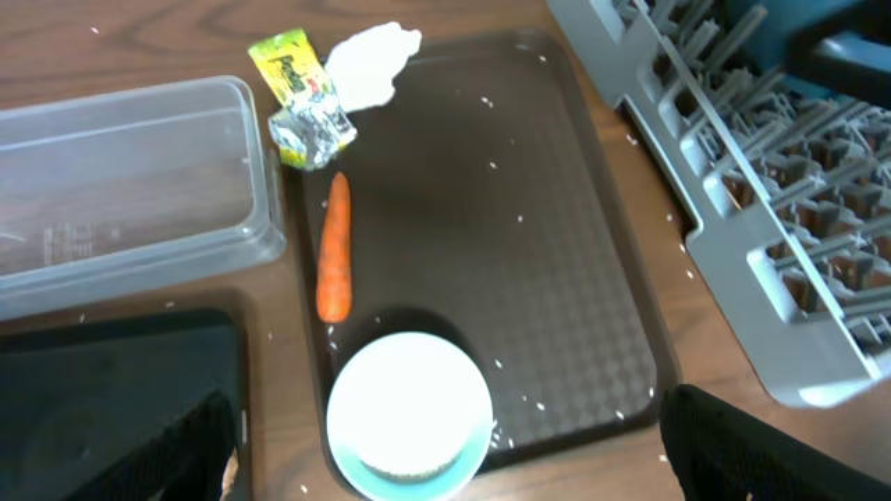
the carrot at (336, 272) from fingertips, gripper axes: Left by 9.4 cm, then down by 10.9 cm, then forward by 25.9 cm.
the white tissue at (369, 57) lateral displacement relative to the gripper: Left by 7.8 cm.
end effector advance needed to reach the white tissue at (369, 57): 40.8 cm.
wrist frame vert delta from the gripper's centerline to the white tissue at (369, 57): Up by 4.8 cm.
